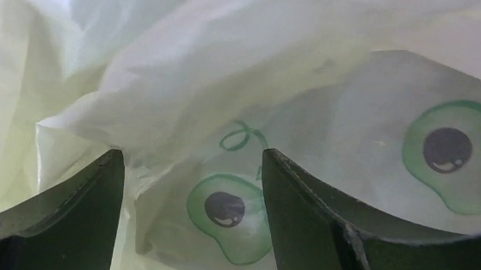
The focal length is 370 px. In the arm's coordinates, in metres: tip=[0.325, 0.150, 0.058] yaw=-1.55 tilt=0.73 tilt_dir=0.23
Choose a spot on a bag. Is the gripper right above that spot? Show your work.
Bag: pixel (169, 33)
Where the gripper would land: (198, 148)
Error right in the image: about -0.010 m
Error up in the image: about 0.049 m
Image right, in the arm's axes = (cos(yaw), sin(yaw)) = (cos(-1.55), sin(-1.55)) = (0.021, -1.000)
Image up, in the arm's axes = (-sin(yaw), cos(yaw)) = (1.000, 0.021)
Move = error right * image right + error up * image up = -0.010 * (0.021, -1.000) + 0.049 * (1.000, 0.021) = (0.049, 0.011) m
Target = tip + move = (0.325, 0.150) + (0.049, 0.011) = (0.374, 0.161) m
Distance to move = sqrt(0.049^2 + 0.011^2) = 0.050 m
Lined up (within 0.02 m)? 0.050 >= 0.02, so no
